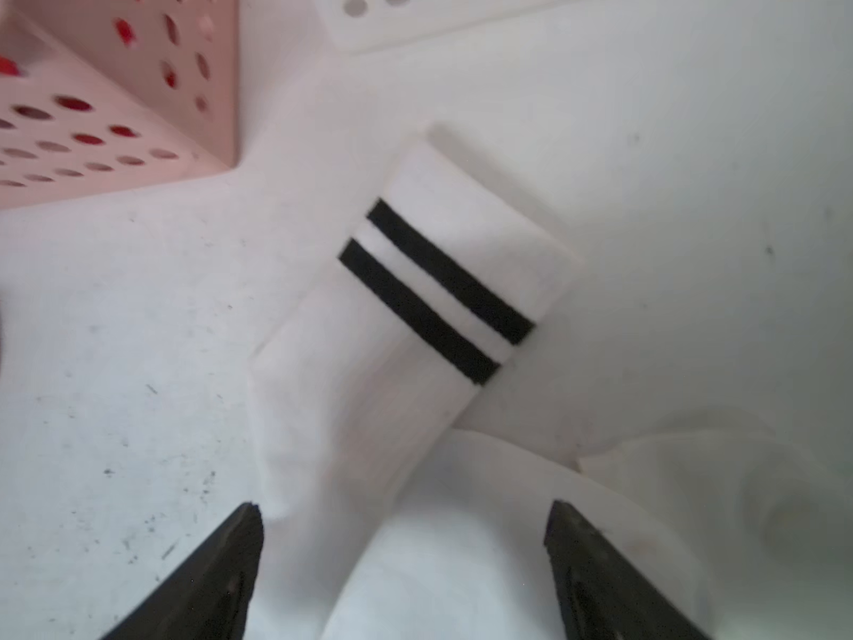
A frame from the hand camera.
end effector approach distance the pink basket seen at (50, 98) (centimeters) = 5.0
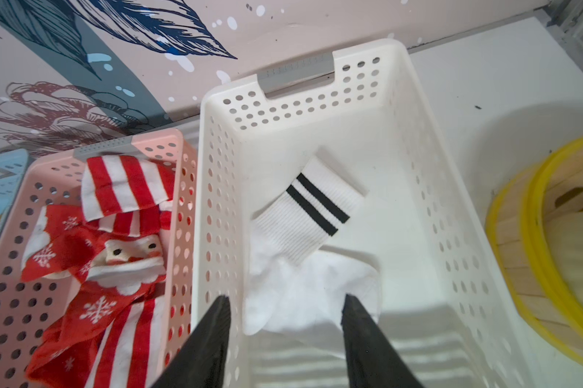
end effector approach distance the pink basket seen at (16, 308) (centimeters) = 10.5
